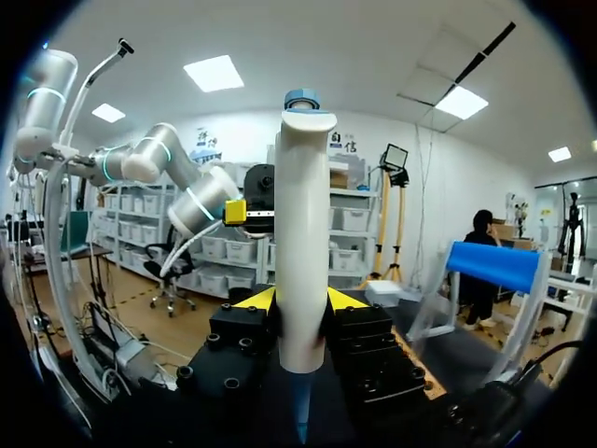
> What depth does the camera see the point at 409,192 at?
2.43 m.
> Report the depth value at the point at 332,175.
2.20 m.
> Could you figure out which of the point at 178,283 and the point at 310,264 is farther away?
The point at 178,283.
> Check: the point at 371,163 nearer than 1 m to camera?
No.
